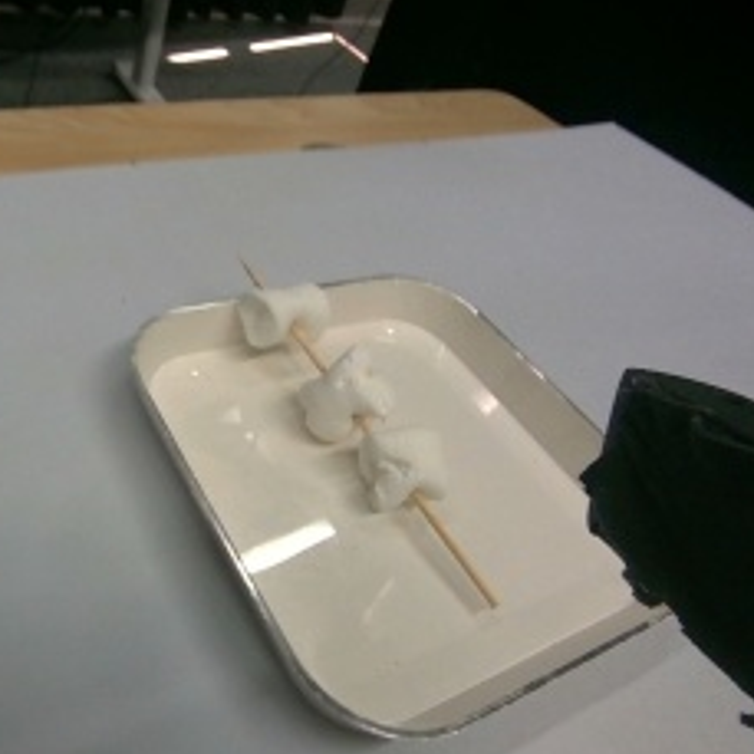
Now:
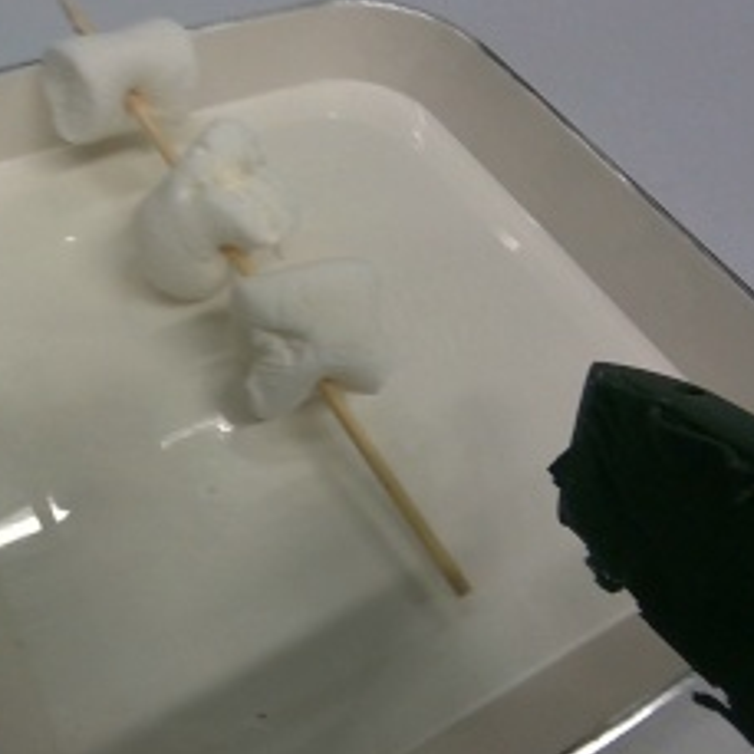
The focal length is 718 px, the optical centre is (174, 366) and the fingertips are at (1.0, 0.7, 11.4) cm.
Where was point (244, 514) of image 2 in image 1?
[372, 562]
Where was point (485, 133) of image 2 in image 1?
[479, 359]
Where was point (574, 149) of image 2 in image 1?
[530, 374]
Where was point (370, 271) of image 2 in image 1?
[439, 435]
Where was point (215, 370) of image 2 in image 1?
[345, 483]
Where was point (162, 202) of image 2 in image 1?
[325, 387]
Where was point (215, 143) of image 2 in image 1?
[355, 358]
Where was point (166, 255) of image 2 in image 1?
[322, 416]
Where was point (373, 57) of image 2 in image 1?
[411, 309]
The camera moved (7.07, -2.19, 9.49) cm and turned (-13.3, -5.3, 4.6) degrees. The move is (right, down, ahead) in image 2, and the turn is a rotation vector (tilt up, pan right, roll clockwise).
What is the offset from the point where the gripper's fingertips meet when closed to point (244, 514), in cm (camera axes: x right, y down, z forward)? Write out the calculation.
Same point in image 1: (372, 562)
Lens distortion: small
Without the rotation = (372, 562) rotated by (13.3, 5.3, -4.6) degrees = (446, 375)
Shift in x = 446 − 244 = 202 px
Pixels from centre = 446 − 174 = 272 px
Depth = (focal length × move right − pixels from centre × move ahead) / shift = (718 × 7.07 − 272 × 9.49) / 202 = (5076.26 − 2581.28) / 202 = 2494.98 / 202 = 12.4 cm
Right of the camera = (x − centre x) × depth / focal length = (244 − 174) × 12.4 / 718 = 1.2 cm
Down from the camera = (y − centre y) × depth / focal length = (514 − 366) × 12.4 / 718 = 2.6 cm
From the fingertips = (right, down, depth) − fingertips = (1.2, 2.6, 12.4) − (1.0, 0.7, 11.4) = (0.2, 1.9, 1.0) cm
Would the fingertips close on that exact spot? no
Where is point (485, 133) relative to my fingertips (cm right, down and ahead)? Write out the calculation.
Same point in image 1: (479, 359)
Lens distortion: small
Without the rotation = (479, 359) rotated by (13.3, 5.3, -4.6) degrees = (565, 155)
Shift in x = 565 − 485 = 80 px
Pixels from centre = 565 − 174 = 391 px
Depth = (focal length × move right − pixels from centre × move ahead) / shift = (718 × 7.07 − 391 × 9.49) / 80 = (5076.26 − 3710.59) / 80 = 1365.67 / 80 = 17.1 cm
Right of the camera = (x − centre x) × depth / focal length = (485 − 174) × 17.1 / 718 = 7.4 cm
Down from the camera = (y − centre y) × depth / focal length = (133 − 366) × 17.1 / 718 = -5.5 cm
From the fingertips = (right, down, depth) − fingertips = (7.4, -5.5, 17.1) − (1.0, 0.7, 11.4) = (6.4, -6.2, 5.7) cm
Would the fingertips close on that exact spot? no
